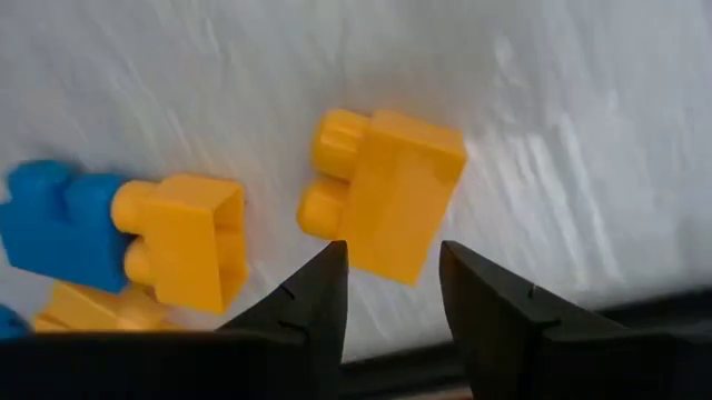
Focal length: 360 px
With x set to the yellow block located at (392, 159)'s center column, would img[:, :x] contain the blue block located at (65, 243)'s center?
yes
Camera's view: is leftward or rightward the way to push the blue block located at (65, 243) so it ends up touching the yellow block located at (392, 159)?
rightward
